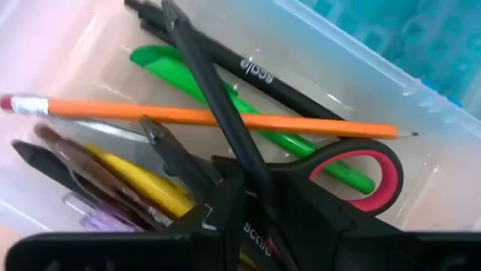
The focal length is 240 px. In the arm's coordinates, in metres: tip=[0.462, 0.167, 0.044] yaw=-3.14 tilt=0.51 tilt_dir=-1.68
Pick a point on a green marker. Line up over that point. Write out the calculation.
Green marker: pixel (159, 59)
Where the gripper would land: (265, 180)
Gap right in the picture ≈ -0.053 m
Gap up in the picture ≈ 0.062 m
Picture right, in the arm's axes = (cos(yaw), sin(yaw)) = (cos(-3.14), sin(-3.14)) = (-1.000, -0.002)
Picture up, in the arm's axes = (-sin(yaw), cos(yaw)) = (0.002, -1.000)
Move = gap right × picture right + gap up × picture up = -0.053 × (-1.000, -0.002) + 0.062 × (0.002, -1.000) = (0.053, -0.062) m
Goal = tip + move = (0.462, 0.167) + (0.053, -0.062) = (0.515, 0.105) m
Length of the move = √(0.053² + (-0.062)²) = 0.082 m
Lined up before the move (within 0.02 m)? 0.082 ≥ 0.02, so no
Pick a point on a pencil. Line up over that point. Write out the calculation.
Pencil: pixel (20, 105)
Where the gripper would land: (265, 180)
Gap right in the picture ≈ -0.113 m
Gap up in the picture ≈ 0.034 m
Picture right, in the arm's axes = (cos(yaw), sin(yaw)) = (cos(-3.14), sin(-3.14)) = (-1.000, -0.002)
Picture up, in the arm's axes = (-sin(yaw), cos(yaw)) = (0.002, -1.000)
Move = gap right × picture right + gap up × picture up = -0.113 × (-1.000, -0.002) + 0.034 × (0.002, -1.000) = (0.113, -0.034) m
Goal = tip + move = (0.462, 0.167) + (0.113, -0.034) = (0.575, 0.133) m
Length of the move = √(0.113² + (-0.034)²) = 0.118 m
Lined up before the move (within 0.02 m)? 0.118 ≥ 0.02, so no
